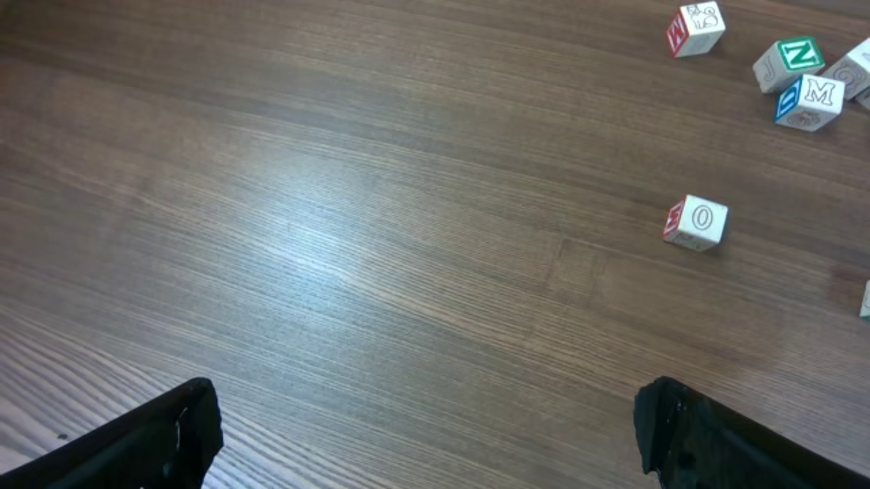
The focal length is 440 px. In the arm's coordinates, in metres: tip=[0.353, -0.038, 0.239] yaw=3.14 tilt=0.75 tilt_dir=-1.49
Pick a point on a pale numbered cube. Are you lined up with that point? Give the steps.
Pale numbered cube: pixel (810, 99)
Spot straight below the gripper: (459, 386)
Error right in the image ≈ 0.288 m
Error up in the image ≈ 0.222 m
Image right, in the arm's axes = (cos(yaw), sin(yaw)) = (cos(3.14), sin(3.14)) = (-1.000, 0.002)
Image up, in the arm's axes = (-sin(yaw), cos(yaw)) = (-0.002, -1.000)
Move = error right × image right + error up × image up = 0.288 × (-1.000, 0.002) + 0.222 × (-0.002, -1.000) = (-0.288, -0.221) m
New position = tip + move = (0.353, -0.038) + (-0.288, -0.221) = (0.065, -0.259) m
Length of the move = √((-0.288)² + (-0.221)²) = 0.363 m
Lined up (within 0.02 m)? 0.363 ≥ 0.02, so no
